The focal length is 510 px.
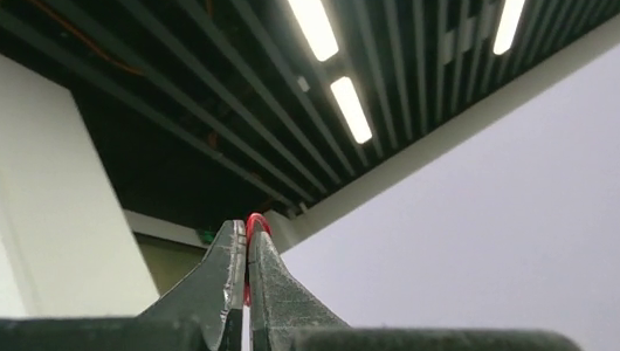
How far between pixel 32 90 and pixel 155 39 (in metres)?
0.547

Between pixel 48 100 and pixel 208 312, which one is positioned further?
pixel 48 100

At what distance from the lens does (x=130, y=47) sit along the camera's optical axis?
1781mm

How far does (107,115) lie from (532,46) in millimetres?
3153

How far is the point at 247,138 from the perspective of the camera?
295.5cm

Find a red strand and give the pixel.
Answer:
(257, 220)

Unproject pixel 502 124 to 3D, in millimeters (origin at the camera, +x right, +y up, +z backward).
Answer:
(264, 71, -736)

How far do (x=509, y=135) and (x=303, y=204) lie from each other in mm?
3555

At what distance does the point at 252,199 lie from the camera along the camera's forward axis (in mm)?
3785

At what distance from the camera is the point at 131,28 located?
1.784 meters

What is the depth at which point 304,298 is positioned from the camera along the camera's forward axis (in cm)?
9.2

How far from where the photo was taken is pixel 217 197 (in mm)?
3450

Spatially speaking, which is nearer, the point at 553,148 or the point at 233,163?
the point at 553,148

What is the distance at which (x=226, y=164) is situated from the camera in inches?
118.32

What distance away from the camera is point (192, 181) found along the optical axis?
3.062 meters

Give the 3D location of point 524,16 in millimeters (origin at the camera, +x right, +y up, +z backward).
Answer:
(1379, 1032, -3452)

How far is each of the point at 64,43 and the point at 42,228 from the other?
773 millimetres

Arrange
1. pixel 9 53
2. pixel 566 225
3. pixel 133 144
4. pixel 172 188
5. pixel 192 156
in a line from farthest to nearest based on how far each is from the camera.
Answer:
pixel 172 188, pixel 192 156, pixel 133 144, pixel 9 53, pixel 566 225
